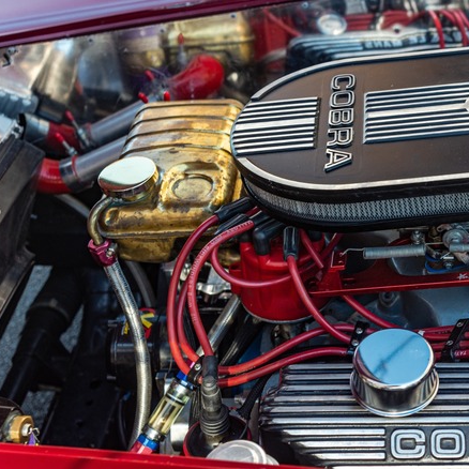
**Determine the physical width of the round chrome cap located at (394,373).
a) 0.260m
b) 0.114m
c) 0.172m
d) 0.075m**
d)

